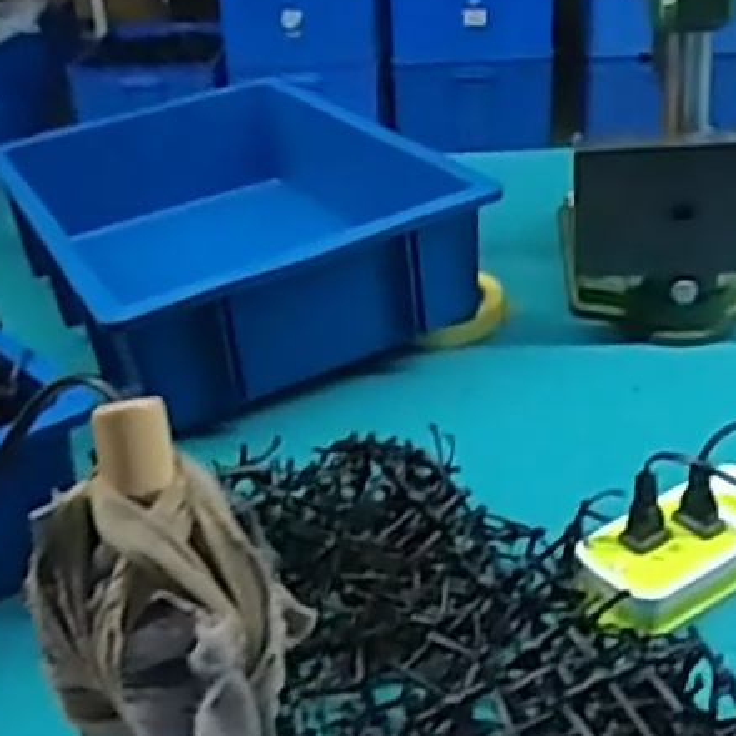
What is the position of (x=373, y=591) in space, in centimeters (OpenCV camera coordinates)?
(0.3, 11.6, 56.6)

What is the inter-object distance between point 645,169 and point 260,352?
0.309 meters

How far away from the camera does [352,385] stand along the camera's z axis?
0.831m

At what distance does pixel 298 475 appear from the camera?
639 millimetres

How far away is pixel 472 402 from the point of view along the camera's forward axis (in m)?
0.805

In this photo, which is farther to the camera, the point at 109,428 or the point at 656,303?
the point at 656,303

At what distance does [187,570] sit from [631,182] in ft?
2.033

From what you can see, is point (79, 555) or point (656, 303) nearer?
point (79, 555)

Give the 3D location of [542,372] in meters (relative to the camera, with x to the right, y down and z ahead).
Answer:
(0.134, 0.003, 0.843)

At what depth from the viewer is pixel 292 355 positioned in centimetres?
79.6

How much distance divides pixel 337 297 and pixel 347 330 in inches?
1.25

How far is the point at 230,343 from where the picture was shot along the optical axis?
0.757 m

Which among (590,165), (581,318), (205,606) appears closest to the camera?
(205,606)

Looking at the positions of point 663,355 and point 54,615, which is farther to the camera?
point 663,355

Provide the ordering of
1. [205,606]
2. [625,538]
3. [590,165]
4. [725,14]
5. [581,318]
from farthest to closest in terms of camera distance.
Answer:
[581,318]
[590,165]
[725,14]
[625,538]
[205,606]

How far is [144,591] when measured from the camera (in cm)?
26.7

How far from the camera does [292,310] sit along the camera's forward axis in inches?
30.43

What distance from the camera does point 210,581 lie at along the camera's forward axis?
0.883 feet

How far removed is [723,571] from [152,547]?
41.5cm

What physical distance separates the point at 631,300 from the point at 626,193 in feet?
0.312

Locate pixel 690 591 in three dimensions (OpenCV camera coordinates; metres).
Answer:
(0.170, 0.118, 0.586)

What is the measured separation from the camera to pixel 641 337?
2.817 feet

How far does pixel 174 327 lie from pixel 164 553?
472 millimetres
